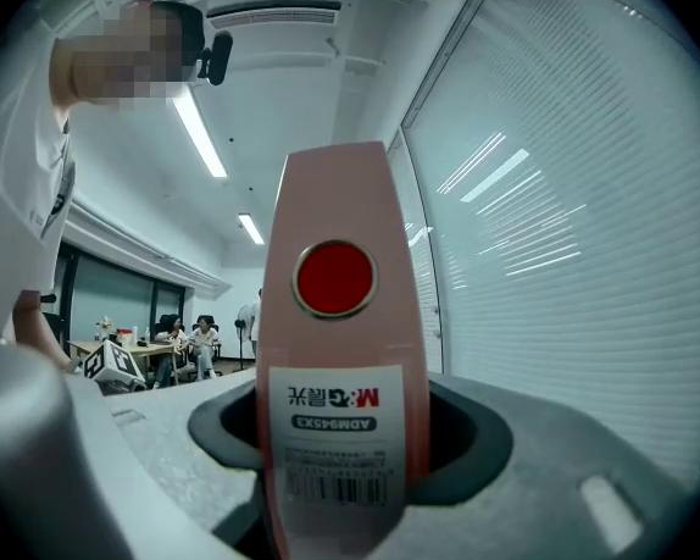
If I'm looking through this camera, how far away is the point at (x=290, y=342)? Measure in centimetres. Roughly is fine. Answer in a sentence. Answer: The point at (x=290, y=342) appears at a camera distance of 7 cm.
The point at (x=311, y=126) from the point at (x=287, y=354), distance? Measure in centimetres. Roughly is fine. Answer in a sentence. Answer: The segment joining the point at (x=311, y=126) and the point at (x=287, y=354) has a length of 267 cm.
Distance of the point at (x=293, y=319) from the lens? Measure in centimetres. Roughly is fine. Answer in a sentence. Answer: The camera is separated from the point at (x=293, y=319) by 8 cm.
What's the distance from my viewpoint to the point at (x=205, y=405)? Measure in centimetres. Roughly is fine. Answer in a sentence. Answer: The camera sees the point at (x=205, y=405) at a depth of 5 cm.
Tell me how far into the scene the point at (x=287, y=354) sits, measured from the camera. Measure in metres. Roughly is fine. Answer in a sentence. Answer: Looking through the camera, the point at (x=287, y=354) is about 0.07 m away.
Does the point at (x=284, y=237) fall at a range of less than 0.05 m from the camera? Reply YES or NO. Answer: NO.
